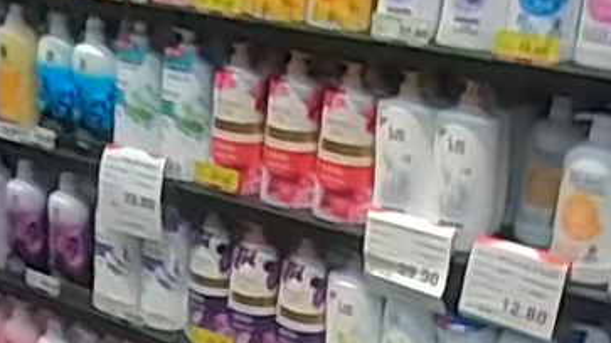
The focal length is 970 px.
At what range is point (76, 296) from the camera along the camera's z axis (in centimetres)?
219.0

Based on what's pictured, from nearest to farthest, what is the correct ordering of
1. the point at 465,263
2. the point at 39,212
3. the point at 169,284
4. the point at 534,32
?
the point at 534,32
the point at 465,263
the point at 169,284
the point at 39,212

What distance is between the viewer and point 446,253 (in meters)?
1.583

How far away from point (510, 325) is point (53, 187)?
1.134m

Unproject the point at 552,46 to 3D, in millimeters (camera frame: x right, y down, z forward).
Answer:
(352, -178, 1385)

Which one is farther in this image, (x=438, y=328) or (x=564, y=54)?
(x=438, y=328)

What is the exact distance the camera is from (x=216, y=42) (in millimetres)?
1799

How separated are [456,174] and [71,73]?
879 mm

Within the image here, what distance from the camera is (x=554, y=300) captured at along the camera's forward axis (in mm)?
1501

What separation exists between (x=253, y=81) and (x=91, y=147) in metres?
0.452

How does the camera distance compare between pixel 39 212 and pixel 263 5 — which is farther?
pixel 39 212

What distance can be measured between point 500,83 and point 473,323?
1.312 feet

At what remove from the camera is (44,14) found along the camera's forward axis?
215.5cm

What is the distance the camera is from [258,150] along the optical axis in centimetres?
179.1

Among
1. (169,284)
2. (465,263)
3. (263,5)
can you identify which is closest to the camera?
(465,263)

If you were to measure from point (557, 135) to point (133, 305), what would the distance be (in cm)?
100.2

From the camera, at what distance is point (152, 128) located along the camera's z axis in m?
1.919

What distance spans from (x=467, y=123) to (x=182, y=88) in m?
0.580

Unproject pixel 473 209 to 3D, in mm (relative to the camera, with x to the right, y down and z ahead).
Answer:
(280, 63, 1614)

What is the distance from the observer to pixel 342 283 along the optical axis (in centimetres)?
173.0

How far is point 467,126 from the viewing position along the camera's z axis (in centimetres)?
155.2

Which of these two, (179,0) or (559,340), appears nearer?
(559,340)

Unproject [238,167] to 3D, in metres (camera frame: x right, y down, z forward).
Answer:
(-0.126, -0.007, 1.828)
